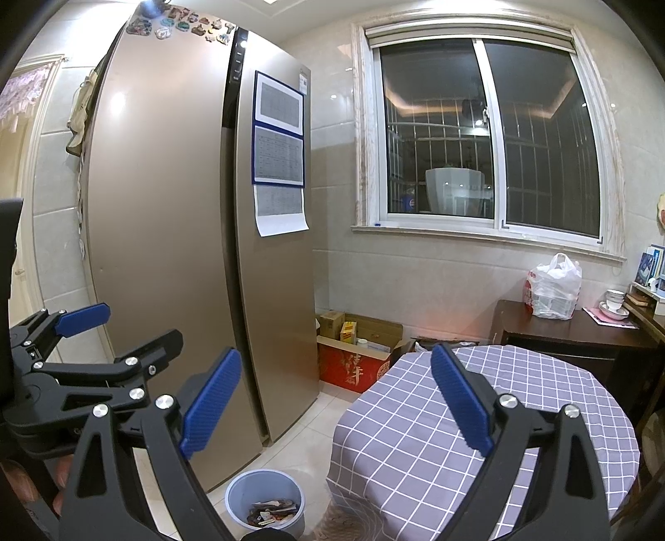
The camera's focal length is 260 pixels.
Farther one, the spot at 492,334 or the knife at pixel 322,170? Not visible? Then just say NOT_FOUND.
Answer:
NOT_FOUND
Tell me how far it is between the spot at 476,300 and the purple checked cloth at pixel 431,430. Not visible? Then just say NOT_FOUND.
Answer:
1066 millimetres
